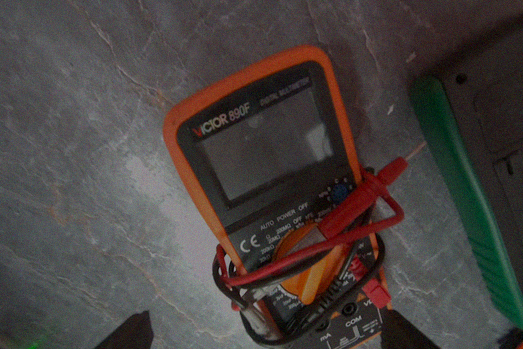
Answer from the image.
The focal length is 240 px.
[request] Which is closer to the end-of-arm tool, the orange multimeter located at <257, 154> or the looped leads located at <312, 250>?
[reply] looped leads
